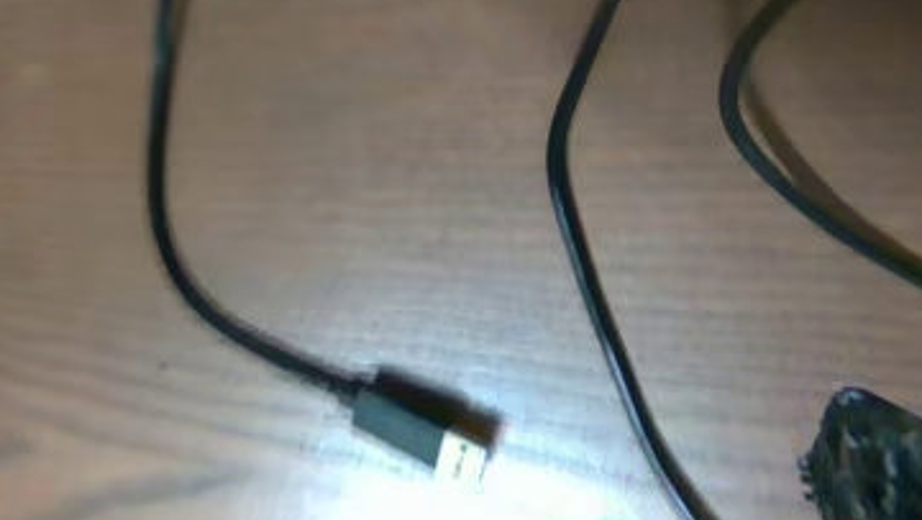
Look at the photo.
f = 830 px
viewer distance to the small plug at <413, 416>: 23.0 centimetres
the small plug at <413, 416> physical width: 2.0 centimetres
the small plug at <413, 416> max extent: 3.9 centimetres
